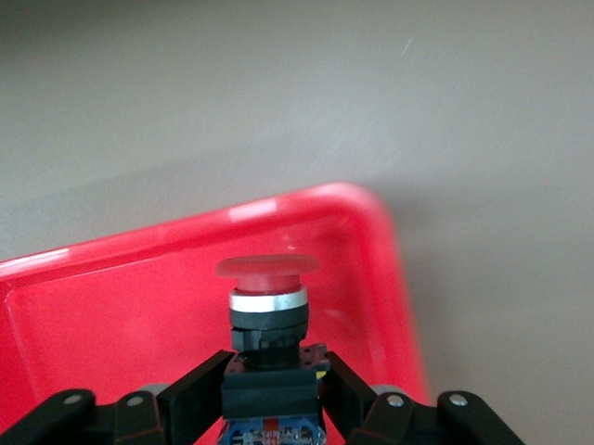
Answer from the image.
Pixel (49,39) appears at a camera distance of 0.266 m.
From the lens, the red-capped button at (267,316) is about 0.126 m away.
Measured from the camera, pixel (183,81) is 0.262 m away.
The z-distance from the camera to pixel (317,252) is 0.266 m.
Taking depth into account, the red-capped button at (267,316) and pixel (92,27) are 0.266 m apart.
